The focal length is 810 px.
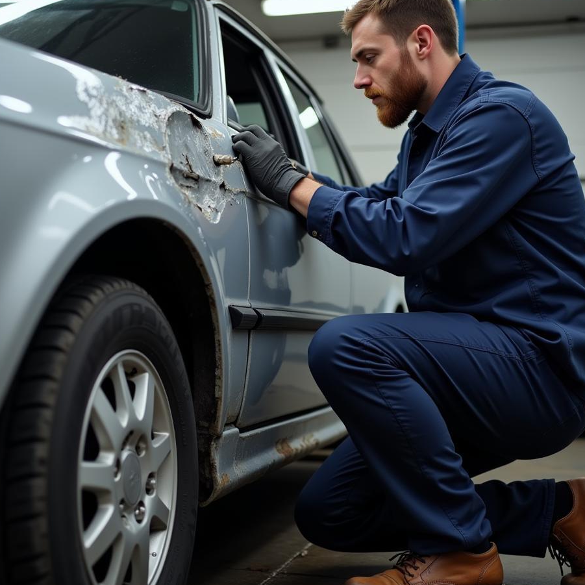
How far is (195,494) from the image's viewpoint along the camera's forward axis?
1.53 m

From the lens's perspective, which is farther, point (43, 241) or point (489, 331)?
point (489, 331)

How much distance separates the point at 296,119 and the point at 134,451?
1.65 metres

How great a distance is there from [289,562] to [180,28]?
56.1 inches

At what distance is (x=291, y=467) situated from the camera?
13.1 ft

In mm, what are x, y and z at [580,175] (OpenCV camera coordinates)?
(2788, -1130, 7809)

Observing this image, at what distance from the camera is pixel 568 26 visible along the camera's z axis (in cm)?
810

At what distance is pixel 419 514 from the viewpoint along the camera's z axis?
1.71m

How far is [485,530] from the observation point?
176 cm

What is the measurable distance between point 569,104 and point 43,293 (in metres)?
7.80

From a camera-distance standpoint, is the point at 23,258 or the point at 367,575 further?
the point at 367,575

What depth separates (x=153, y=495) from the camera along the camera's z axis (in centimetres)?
140

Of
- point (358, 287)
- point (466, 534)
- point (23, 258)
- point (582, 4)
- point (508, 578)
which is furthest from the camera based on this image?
point (582, 4)

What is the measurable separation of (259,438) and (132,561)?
66cm

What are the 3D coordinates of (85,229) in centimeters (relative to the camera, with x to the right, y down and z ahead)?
(-29, -9, 115)

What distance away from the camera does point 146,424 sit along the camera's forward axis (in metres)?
1.36

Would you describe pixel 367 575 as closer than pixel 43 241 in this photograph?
No

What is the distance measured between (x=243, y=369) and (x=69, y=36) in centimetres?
95

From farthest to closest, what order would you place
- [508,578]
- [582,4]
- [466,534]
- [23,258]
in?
[582,4]
[508,578]
[466,534]
[23,258]

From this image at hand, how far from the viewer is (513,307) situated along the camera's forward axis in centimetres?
188

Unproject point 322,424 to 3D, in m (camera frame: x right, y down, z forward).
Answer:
(0.10, 0.43, 2.61)

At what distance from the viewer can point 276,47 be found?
2.78m

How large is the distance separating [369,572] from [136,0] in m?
1.60
